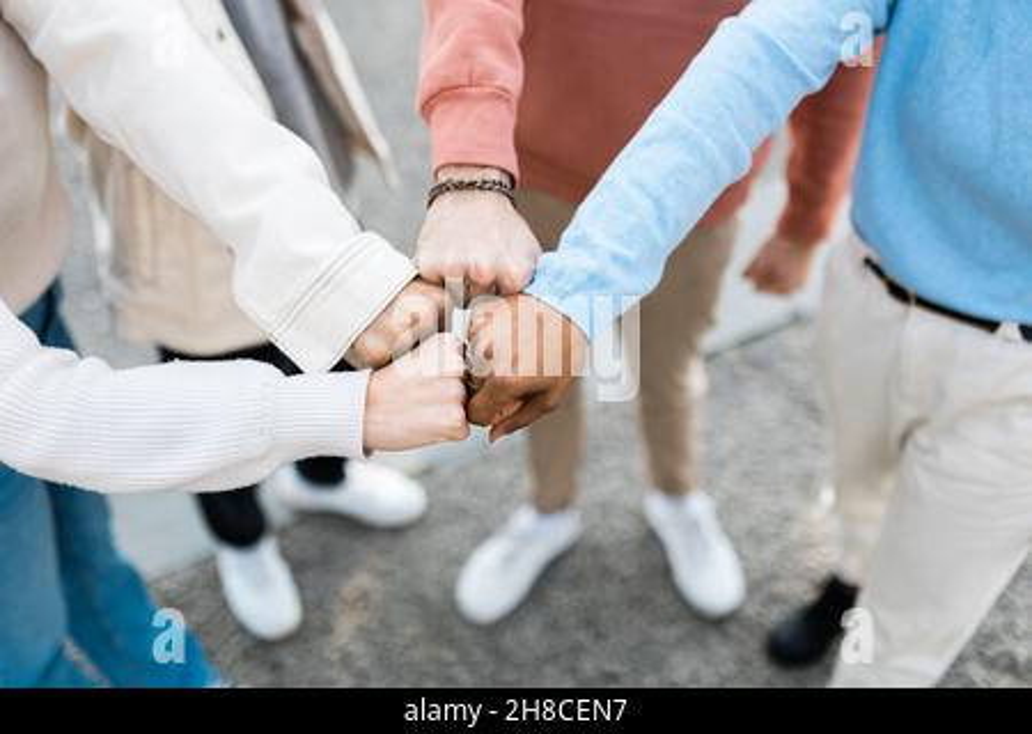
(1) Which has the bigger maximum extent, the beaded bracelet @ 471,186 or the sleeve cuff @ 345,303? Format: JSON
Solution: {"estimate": "sleeve cuff"}
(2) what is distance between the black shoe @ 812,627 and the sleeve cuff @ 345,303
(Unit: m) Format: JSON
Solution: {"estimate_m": 1.0}
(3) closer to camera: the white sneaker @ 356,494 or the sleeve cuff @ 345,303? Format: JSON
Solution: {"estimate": "sleeve cuff"}
